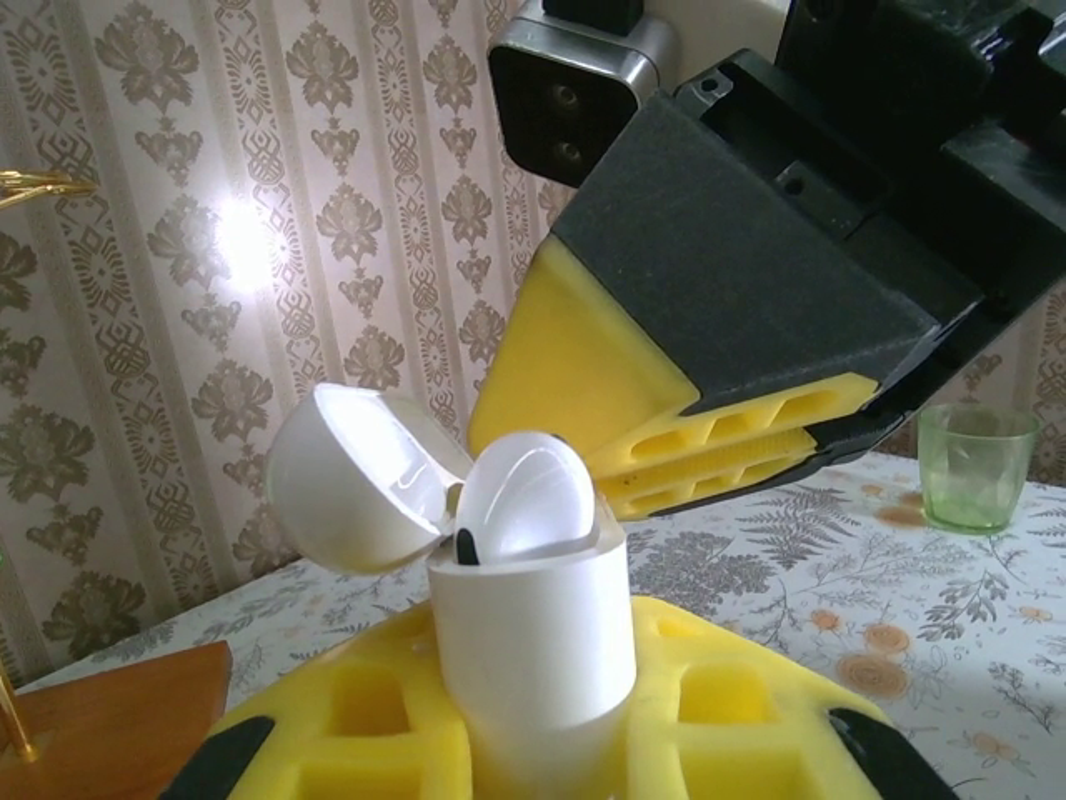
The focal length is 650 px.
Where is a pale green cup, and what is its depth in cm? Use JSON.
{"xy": [975, 449], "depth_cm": 50.2}
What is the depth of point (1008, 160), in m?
0.088
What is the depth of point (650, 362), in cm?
8.7
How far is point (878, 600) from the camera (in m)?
0.464
